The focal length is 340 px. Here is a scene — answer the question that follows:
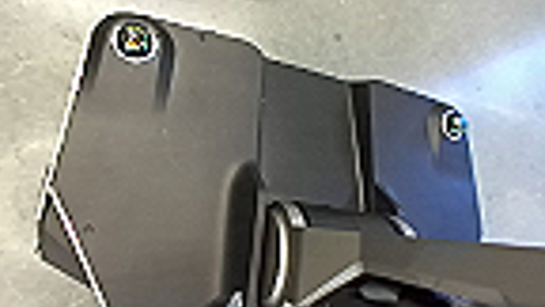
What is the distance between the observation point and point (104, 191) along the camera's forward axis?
39.7 centimetres

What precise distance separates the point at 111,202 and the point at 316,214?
0.231 meters

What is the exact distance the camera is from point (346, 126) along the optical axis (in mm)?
588

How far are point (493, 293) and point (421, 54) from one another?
3.215ft

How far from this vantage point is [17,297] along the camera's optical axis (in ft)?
2.035

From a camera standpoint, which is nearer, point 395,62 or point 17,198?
point 17,198

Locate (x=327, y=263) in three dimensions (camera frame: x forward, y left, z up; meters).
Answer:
(0.319, -0.052, -0.103)

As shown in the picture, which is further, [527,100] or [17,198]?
[527,100]

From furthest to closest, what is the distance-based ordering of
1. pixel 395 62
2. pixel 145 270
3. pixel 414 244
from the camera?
pixel 395 62 > pixel 145 270 > pixel 414 244

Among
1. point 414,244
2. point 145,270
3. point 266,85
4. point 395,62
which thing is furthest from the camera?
point 395,62

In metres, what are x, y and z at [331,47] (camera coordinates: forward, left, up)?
(0.922, -0.159, 0.286)

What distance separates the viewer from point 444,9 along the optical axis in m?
1.105

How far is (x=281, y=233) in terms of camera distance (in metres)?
0.367

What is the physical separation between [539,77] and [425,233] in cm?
110.5

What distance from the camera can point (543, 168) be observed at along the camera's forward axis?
3.814ft

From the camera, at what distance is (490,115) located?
3.627 feet

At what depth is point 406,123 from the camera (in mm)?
592

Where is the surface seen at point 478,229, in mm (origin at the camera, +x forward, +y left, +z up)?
(585, -361, -133)

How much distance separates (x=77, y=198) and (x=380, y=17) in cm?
92.9

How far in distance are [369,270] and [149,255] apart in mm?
244

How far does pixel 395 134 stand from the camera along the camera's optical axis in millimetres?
574

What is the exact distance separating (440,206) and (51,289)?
71.0cm

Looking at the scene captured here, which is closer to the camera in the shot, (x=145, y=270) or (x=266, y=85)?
(x=145, y=270)
